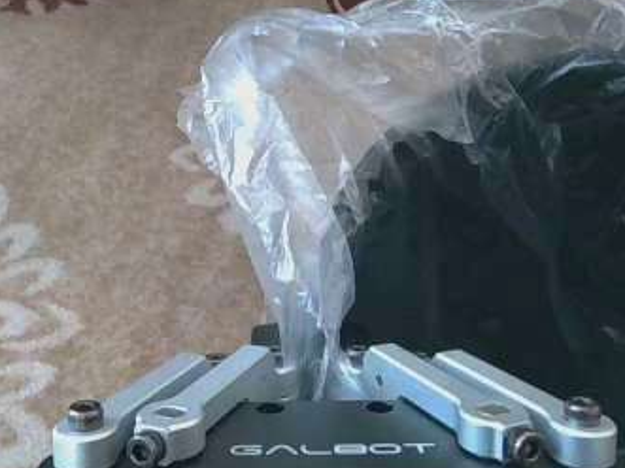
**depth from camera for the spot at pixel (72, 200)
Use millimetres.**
673

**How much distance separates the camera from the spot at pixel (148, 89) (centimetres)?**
78.6

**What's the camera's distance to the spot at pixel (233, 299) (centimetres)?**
62.8

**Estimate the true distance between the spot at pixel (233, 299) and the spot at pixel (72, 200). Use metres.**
0.181

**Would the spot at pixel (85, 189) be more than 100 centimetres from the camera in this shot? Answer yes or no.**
no

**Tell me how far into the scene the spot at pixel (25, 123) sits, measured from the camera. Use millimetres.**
728

